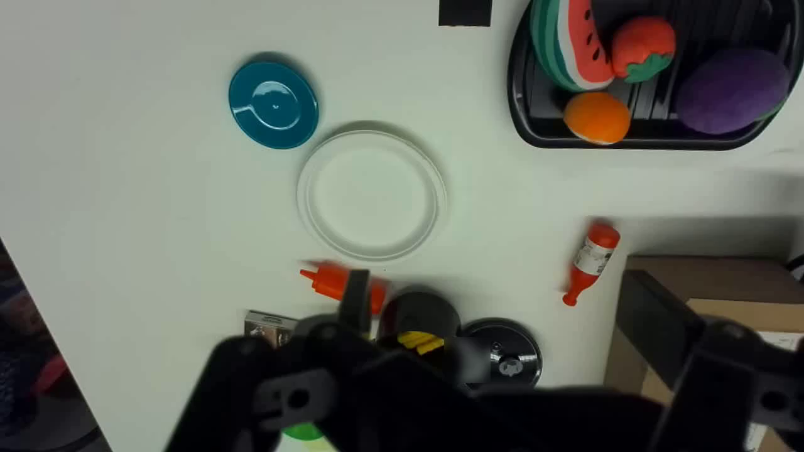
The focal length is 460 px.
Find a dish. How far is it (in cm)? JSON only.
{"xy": [274, 103], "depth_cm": 50.3}
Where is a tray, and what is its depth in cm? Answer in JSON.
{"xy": [659, 139], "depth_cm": 46.0}
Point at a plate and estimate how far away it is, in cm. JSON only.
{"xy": [372, 194], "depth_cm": 55.1}
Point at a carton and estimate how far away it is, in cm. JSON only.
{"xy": [722, 277], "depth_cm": 49.9}
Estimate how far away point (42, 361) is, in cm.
109.0
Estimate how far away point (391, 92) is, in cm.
49.1
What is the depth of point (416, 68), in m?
0.48
